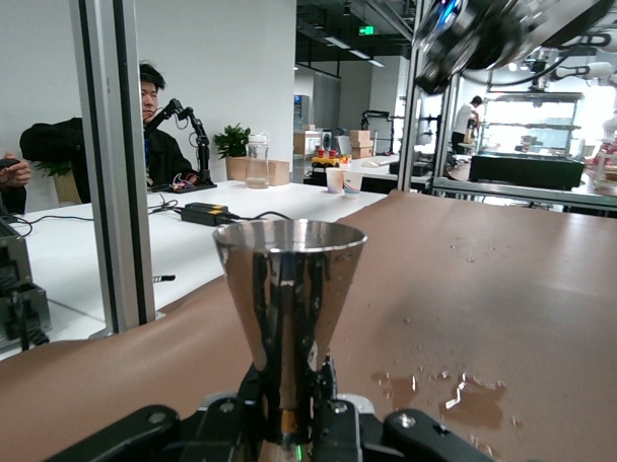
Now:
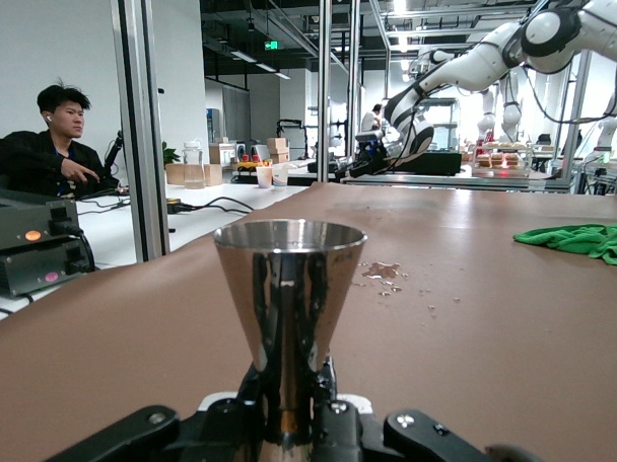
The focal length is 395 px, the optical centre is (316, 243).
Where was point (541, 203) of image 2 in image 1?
out of view
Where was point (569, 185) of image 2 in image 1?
out of view
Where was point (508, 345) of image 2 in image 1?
out of view
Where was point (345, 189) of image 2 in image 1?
[429, 203]
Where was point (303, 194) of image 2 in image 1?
[378, 206]
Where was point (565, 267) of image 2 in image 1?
out of view
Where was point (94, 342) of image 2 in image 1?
out of view
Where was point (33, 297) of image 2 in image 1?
out of view
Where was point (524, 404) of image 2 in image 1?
out of view
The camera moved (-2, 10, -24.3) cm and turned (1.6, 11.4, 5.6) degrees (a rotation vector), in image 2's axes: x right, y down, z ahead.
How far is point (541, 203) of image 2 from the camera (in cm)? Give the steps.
In image 1: out of view, so can't triangulate
Depth ≈ 128.2 cm
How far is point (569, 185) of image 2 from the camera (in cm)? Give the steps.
In image 1: out of view, so can't triangulate
Depth ≈ 202.3 cm
